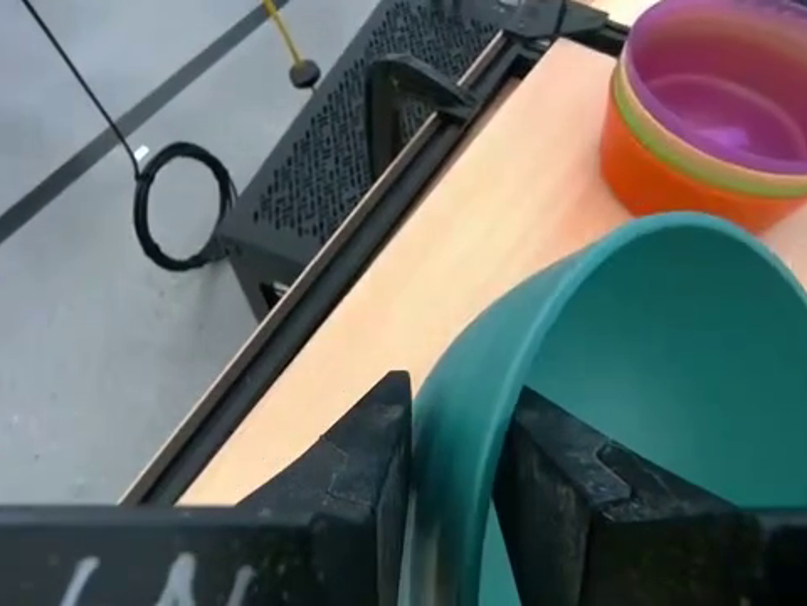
Bucketing x into two bins where bin 0 is the right half, which does the part of the purple bowl seen at (748, 93) fall in, column 1 or column 0?
(A) column 0
(B) column 1
Answer:
A
If you guide a person sharing the camera's view toward the purple bowl seen at (748, 93) by clock directions, with 12 straight ahead, is it closer to 9 o'clock or 3 o'clock?
(A) 3 o'clock
(B) 9 o'clock
Answer:
A
